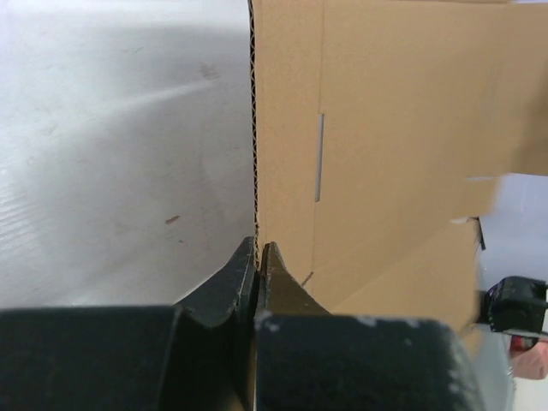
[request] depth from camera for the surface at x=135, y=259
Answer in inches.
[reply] 9
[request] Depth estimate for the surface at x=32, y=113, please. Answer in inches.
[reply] 7
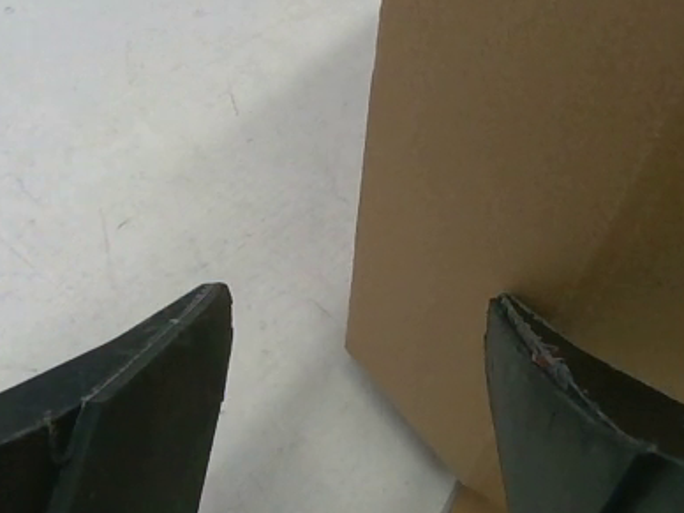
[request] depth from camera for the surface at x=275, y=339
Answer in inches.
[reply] 10
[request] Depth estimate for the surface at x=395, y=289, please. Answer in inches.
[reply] 8
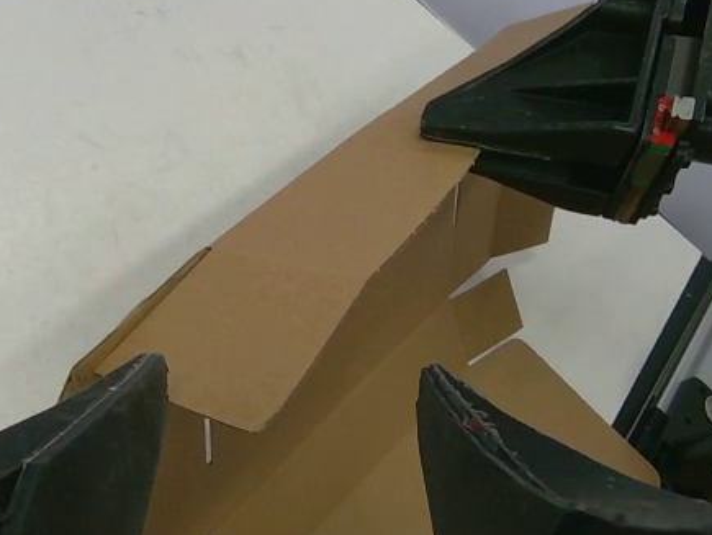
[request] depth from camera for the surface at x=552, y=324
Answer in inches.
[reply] 22
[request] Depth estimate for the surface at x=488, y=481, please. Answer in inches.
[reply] 3
